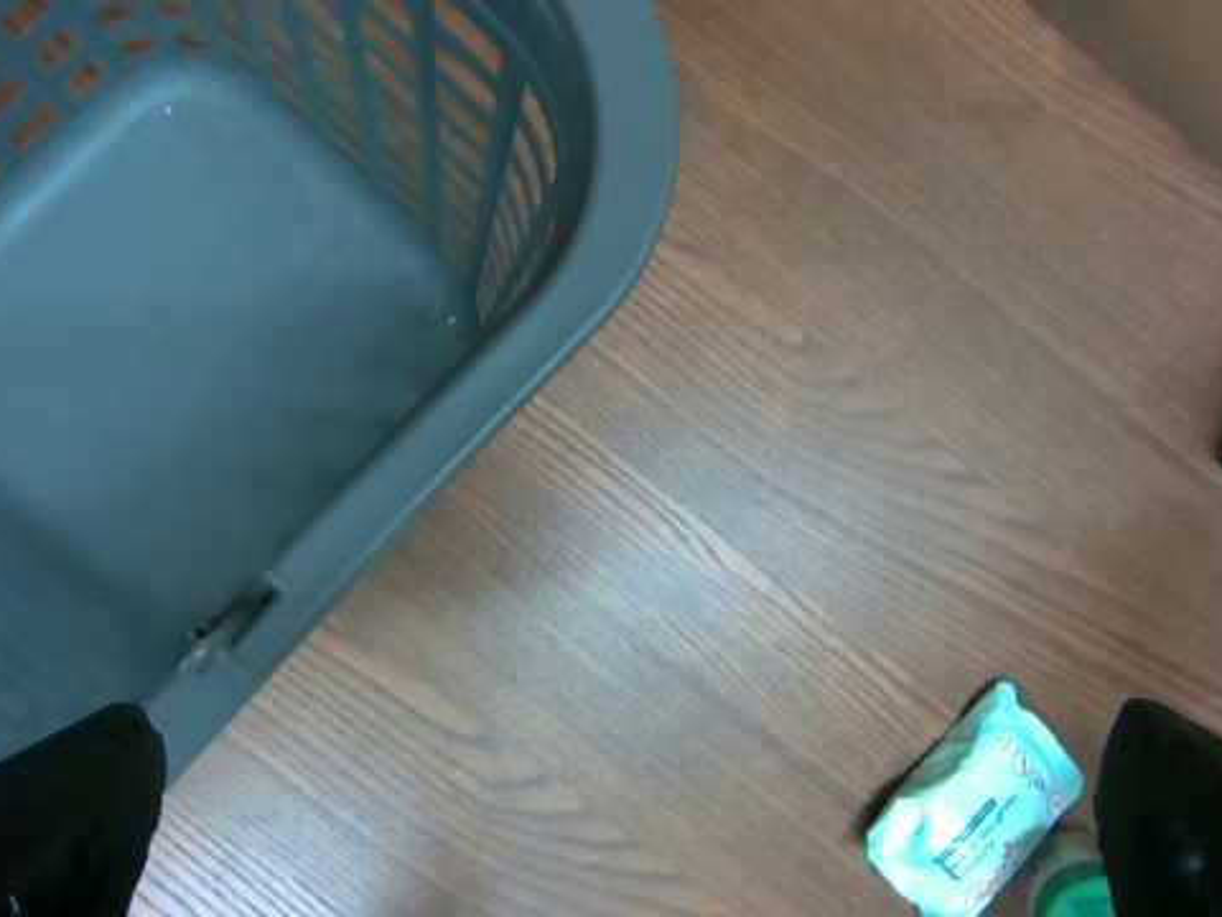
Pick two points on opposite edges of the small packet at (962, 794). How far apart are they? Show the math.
Actual size ≈ 7.4 cm
Opposite edges: (923, 759), (1029, 854)
Size in the image = sqrt((1029 - 923)^2 + (854 - 759)^2) = 142 px
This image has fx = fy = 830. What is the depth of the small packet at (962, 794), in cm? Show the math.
Distance = focal length * actual size / size in the image = 830 * 7.4 / 142 = 43.3 cm
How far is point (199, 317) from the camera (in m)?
0.43
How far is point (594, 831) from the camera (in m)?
0.45
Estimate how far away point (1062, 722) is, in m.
0.48
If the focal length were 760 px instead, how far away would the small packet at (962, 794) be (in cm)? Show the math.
Distance = focal length * actual size / size in the image = 760 * 7.4 / 142 = 39.6 cm
